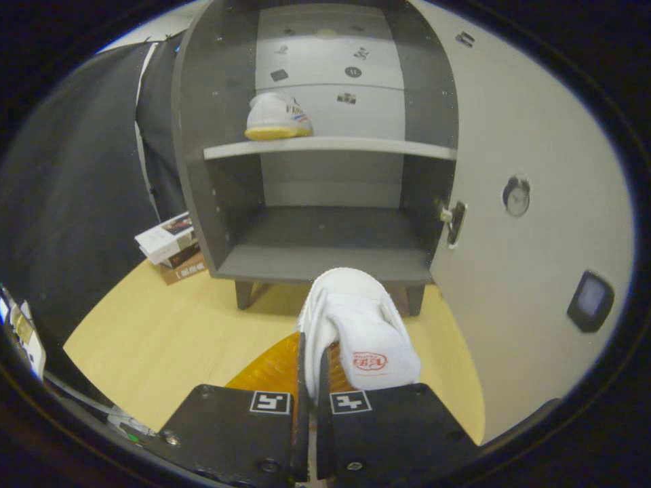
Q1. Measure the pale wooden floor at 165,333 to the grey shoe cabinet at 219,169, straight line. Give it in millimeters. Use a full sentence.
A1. The real-world distance between the pale wooden floor at 165,333 and the grey shoe cabinet at 219,169 is approximately 367 mm.

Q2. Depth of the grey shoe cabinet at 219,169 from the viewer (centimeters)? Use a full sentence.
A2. The z-distance from the camera to the grey shoe cabinet at 219,169 is 30.2 cm.

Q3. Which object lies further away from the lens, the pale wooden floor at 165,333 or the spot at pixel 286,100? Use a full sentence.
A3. Of the pale wooden floor at 165,333 and the spot at pixel 286,100, the one with the larger depth is the pale wooden floor at 165,333.

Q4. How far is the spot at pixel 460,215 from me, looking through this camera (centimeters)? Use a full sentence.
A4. The distance from the camera to the spot at pixel 460,215 is 22.5 cm.

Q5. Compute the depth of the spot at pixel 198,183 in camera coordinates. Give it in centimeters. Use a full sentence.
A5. Along the camera's viewing axis, the spot at pixel 198,183 is 25.2 cm out.

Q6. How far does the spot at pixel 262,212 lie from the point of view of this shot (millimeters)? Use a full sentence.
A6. The estimated depth of the spot at pixel 262,212 from the camera is 508 mm.

